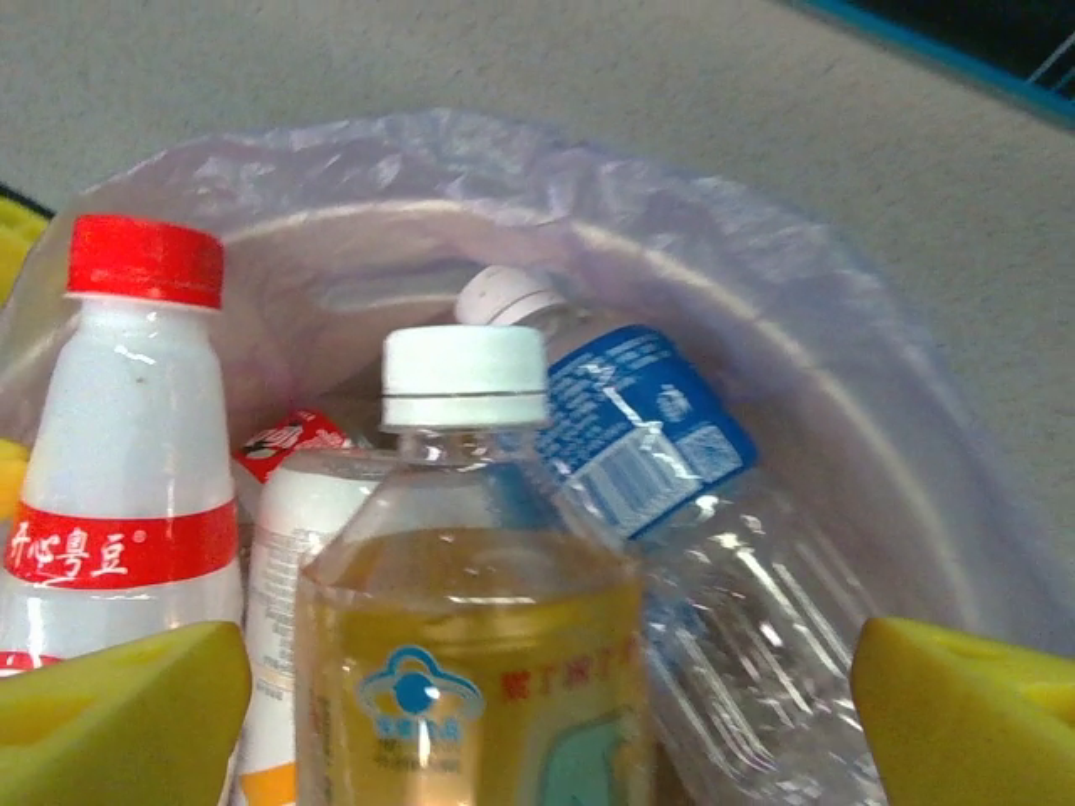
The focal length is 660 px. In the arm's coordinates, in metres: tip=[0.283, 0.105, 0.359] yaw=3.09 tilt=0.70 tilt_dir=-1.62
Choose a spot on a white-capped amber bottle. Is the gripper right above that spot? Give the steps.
White-capped amber bottle: pixel (469, 588)
Spot straight below the gripper: (549, 646)
Error right in the image: about -0.012 m
Error up in the image: about 0.009 m
Image right, in the arm's axes = (cos(yaw), sin(yaw)) = (cos(3.09), sin(3.09)) = (-0.999, 0.052)
Image up, in the arm's axes = (-sin(yaw), cos(yaw)) = (-0.052, -0.999)
Move = error right * image right + error up * image up = -0.012 * (-0.999, 0.052) + 0.009 * (-0.052, -0.999) = (0.012, -0.010) m
Goal = tip + move = (0.283, 0.105) + (0.012, -0.010) = (0.295, 0.095) m
Distance to move = sqrt(0.012^2 + (-0.010)^2) = 0.016 m
Lined up (within 0.02 m)? 0.016 < 0.02, so yes
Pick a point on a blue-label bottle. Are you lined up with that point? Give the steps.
Blue-label bottle: pixel (649, 430)
Spot straight below the gripper: (549, 646)
Error right in the image: about 0.023 m
Error up in the image: about 0.042 m
Image right, in the arm's axes = (cos(yaw), sin(yaw)) = (cos(3.09), sin(3.09)) = (-0.999, 0.052)
Image up, in the arm's axes = (-sin(yaw), cos(yaw)) = (-0.052, -0.999)
Move = error right * image right + error up * image up = 0.023 * (-0.999, 0.052) + 0.042 * (-0.052, -0.999) = (-0.025, -0.041) m
Goal = tip + move = (0.283, 0.105) + (-0.025, -0.041) = (0.258, 0.064) m
Distance to move = sqrt((-0.025)^2 + (-0.041)^2) = 0.048 m
Lined up (within 0.02 m)? 0.048 >= 0.02, so no
